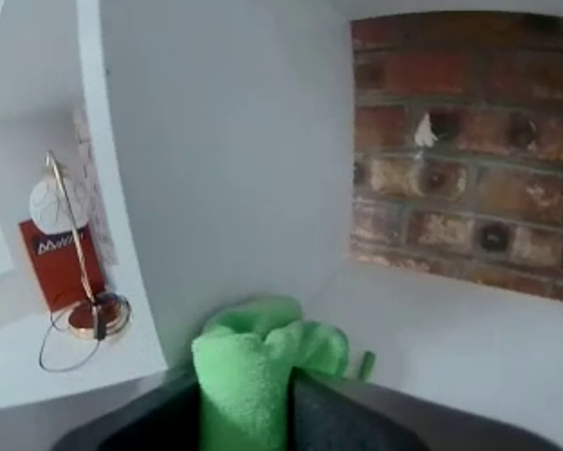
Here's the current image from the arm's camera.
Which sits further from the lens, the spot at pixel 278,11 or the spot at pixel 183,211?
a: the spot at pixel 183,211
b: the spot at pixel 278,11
b
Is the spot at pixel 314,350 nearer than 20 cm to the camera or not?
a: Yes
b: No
a
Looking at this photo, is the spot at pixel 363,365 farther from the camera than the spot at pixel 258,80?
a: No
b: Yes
b
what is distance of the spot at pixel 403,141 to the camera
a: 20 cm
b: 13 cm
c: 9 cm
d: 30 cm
d
